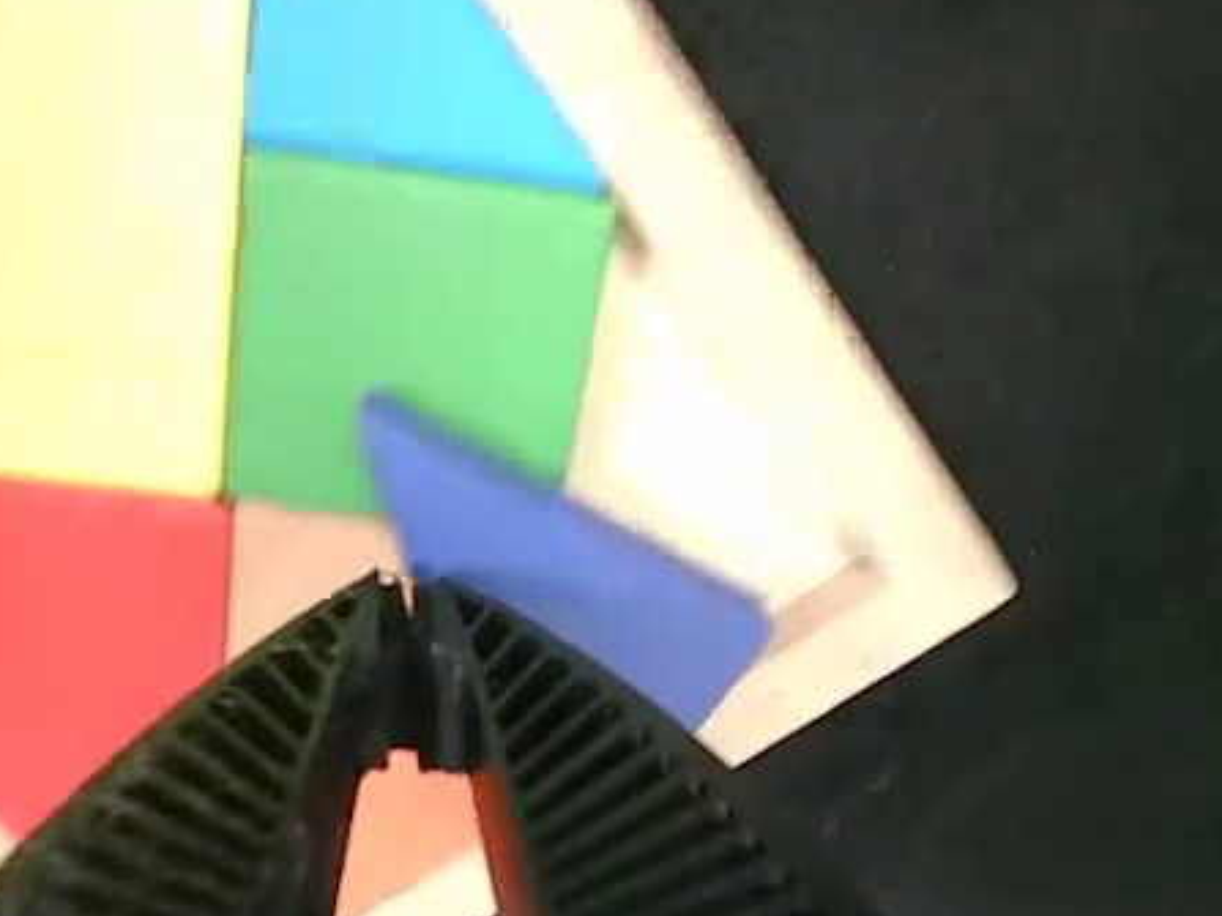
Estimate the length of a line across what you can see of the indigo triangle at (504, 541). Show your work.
True size: about 4.9 cm
Edge pixels: (369, 467), (745, 674)
Size in the image = sqrt((745 - 369)^2 + (674 - 467)^2) = 429 px
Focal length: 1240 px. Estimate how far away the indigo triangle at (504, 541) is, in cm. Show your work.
Distance from the camera = focal length * true size / size in the image = 1240 * 4.9 / 429 = 14.2 cm
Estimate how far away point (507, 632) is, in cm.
12.1
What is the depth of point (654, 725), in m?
0.105
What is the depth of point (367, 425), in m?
0.129
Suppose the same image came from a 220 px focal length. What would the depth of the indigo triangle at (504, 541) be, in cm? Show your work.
Distance from the camera = focal length * true size / size in the image = 220 * 4.9 / 429 = 2.5 cm
